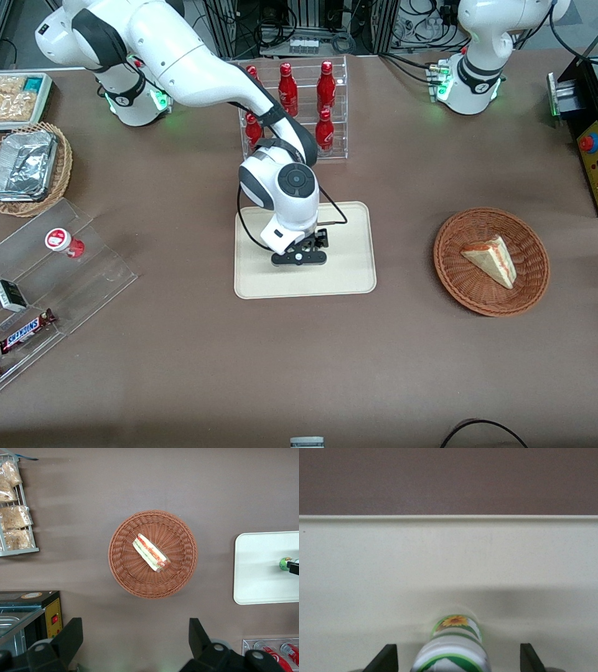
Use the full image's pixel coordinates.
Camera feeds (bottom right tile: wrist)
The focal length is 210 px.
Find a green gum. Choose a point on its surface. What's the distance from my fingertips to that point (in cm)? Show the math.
Where the fingertips would meet: pixel (459, 645), depth ≈ 15.5 cm
Green gum: pixel (451, 665), depth ≈ 12.8 cm
Ahead = object depth − fingertip depth = 12.8 − 15.5 = -2.7 cm
Right of the fingertips ≈ -0.3 cm
Down from the fingertips ≈ 0.3 cm
Total distance = √(ahead² + right² + down²) = √((-2.7)² + (-0.3)² + 0.3²) = 2.7 cm
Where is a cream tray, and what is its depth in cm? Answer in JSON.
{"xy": [514, 568], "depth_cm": 21.1}
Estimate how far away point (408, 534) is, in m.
0.206
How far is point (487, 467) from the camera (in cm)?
20.6
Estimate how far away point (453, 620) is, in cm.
19.6
